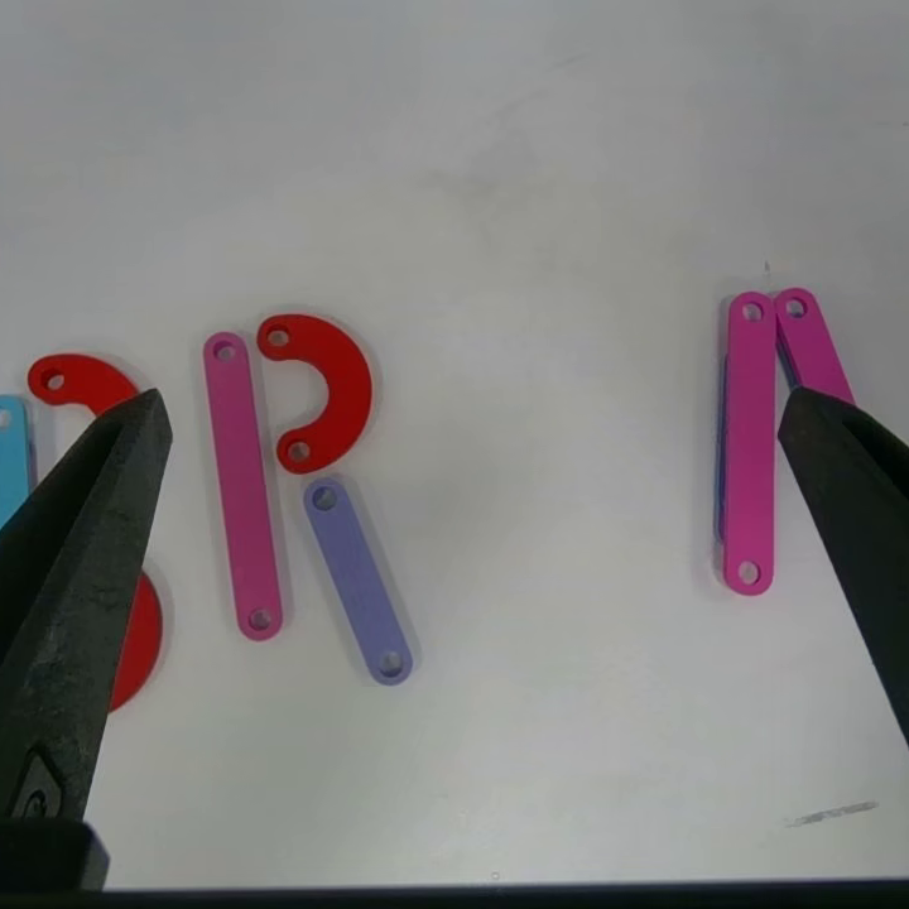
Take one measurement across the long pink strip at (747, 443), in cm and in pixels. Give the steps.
Real span ≈ 13.0 cm
Opposite edges: (746, 594), (750, 293)
Apparent span = √((750 - 746)² + (594 - 293)²) = 301 px
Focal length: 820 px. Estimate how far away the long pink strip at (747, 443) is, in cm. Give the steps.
Depth = focal length × real span / apparent span = 820 × 13.0 / 301 = 35.4 cm
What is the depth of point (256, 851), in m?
0.310
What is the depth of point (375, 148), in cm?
37.7
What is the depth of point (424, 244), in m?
0.367
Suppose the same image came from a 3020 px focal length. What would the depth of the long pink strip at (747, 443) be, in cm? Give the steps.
Depth = focal length × real span / apparent span = 3020 × 13.0 / 301 = 130.4 cm
